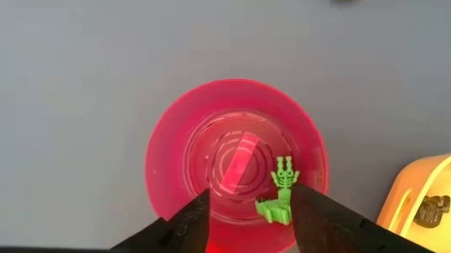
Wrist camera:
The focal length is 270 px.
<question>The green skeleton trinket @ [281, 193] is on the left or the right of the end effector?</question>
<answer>I'm going with right.</answer>
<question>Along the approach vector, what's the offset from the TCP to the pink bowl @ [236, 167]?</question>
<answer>Around 10.0 cm forward.</answer>
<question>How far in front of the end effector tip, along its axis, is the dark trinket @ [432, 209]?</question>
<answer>Around 5.9 cm to go.</answer>
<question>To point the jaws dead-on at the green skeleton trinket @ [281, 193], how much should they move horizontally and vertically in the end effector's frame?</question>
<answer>Shift 3.5 cm right and 4.1 cm down.</answer>
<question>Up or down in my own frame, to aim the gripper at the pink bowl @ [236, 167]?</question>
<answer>In the tool frame, pointing straight at the pink bowl @ [236, 167] requires the gripper to move down.</answer>
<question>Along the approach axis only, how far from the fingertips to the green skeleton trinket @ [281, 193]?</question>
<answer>Still 7.7 cm.</answer>
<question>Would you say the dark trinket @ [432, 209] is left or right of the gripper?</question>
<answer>Right.</answer>
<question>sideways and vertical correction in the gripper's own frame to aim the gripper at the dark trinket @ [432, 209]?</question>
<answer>It's 13.2 cm right and 4.3 cm down in the gripper's frame.</answer>
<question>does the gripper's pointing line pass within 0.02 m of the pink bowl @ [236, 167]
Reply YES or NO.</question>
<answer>NO</answer>
